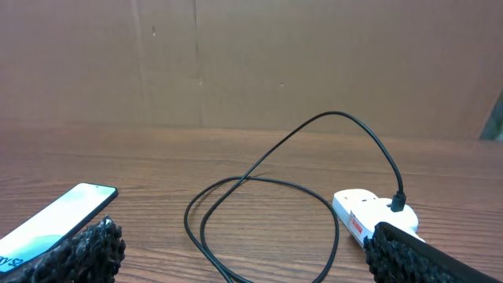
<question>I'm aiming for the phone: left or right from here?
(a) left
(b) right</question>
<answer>a</answer>
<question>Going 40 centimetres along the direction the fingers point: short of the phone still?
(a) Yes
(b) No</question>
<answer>b</answer>
